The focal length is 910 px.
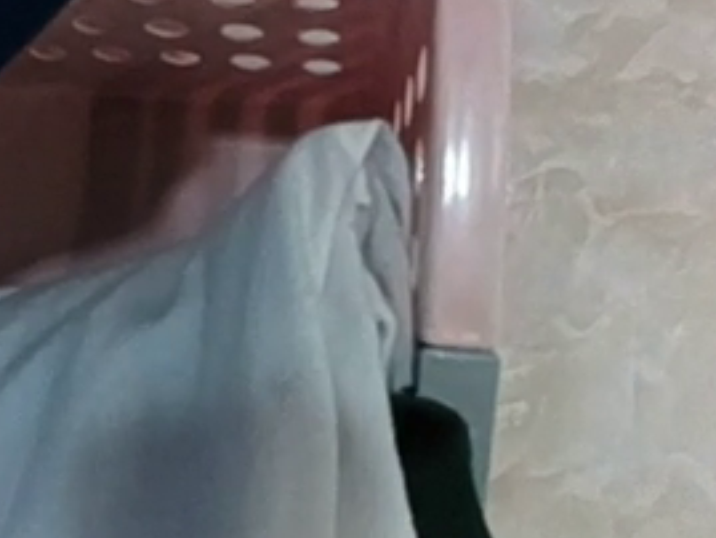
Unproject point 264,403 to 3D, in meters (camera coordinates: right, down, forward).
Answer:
(-0.011, 0.016, 0.107)

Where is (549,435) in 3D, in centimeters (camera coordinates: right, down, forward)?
(4.4, 3.7, 20.1)

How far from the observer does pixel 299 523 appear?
100mm

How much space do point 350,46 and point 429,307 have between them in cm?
7.2

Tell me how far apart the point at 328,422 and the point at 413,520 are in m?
0.02

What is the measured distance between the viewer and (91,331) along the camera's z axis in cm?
13.6

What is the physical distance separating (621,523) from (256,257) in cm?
12.6

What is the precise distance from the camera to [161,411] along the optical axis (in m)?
0.12

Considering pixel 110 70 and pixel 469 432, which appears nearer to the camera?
pixel 469 432

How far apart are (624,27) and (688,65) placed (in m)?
0.02

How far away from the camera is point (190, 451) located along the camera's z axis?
12.0 cm

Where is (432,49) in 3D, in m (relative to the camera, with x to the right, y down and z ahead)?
(0.011, -0.031, 0.124)

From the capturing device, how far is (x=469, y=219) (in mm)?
121

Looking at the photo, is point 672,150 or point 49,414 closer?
point 49,414

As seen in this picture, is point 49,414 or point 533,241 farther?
point 533,241

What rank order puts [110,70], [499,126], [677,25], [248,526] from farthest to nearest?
1. [677,25]
2. [110,70]
3. [499,126]
4. [248,526]

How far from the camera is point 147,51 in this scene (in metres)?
0.18

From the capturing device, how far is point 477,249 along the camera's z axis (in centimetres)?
12.1

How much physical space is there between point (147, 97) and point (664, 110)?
122mm

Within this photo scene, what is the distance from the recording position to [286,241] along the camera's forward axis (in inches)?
4.52

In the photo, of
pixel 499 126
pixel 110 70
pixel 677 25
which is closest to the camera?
pixel 499 126

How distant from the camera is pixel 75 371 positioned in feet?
0.44
